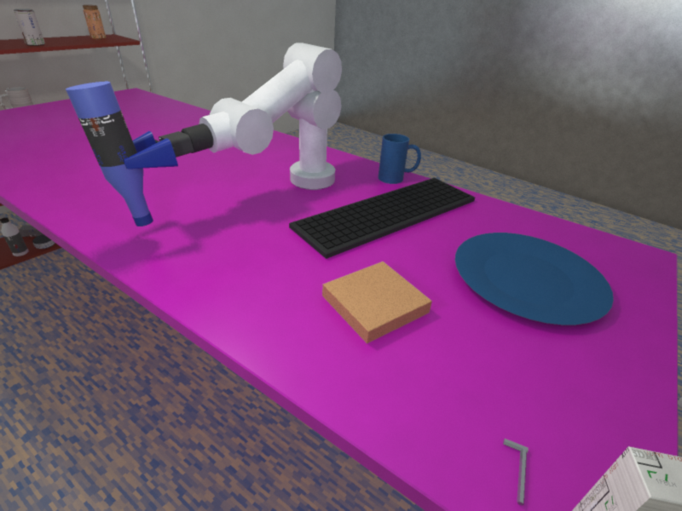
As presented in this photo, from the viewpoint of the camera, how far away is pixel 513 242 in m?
0.785

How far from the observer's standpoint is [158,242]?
0.739 meters

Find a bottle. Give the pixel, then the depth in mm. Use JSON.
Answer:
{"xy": [111, 143], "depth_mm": 607}

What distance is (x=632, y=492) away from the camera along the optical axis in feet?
0.897

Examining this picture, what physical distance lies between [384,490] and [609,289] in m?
0.797

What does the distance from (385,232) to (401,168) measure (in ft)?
0.884

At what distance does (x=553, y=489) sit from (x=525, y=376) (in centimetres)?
14.5

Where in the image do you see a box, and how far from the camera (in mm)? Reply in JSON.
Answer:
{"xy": [376, 301], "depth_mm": 598}

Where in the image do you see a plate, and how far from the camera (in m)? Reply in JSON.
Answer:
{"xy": [534, 278], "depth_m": 0.701}

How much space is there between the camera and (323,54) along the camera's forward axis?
0.791 meters

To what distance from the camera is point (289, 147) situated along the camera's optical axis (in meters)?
1.176

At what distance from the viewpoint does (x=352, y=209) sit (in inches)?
33.58

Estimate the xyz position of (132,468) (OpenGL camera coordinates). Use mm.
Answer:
(-580, -594, -1100)

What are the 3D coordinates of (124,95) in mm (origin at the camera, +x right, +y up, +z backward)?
(-843, 623, -1541)

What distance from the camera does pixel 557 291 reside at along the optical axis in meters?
0.675

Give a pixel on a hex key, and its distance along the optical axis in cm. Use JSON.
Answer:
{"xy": [522, 469], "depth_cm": 42.0}

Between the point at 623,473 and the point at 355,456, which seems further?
the point at 355,456

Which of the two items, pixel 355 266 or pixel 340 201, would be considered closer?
pixel 355 266

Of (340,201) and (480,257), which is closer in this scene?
(480,257)

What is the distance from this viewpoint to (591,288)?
67.6 cm

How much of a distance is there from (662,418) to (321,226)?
59.0 centimetres
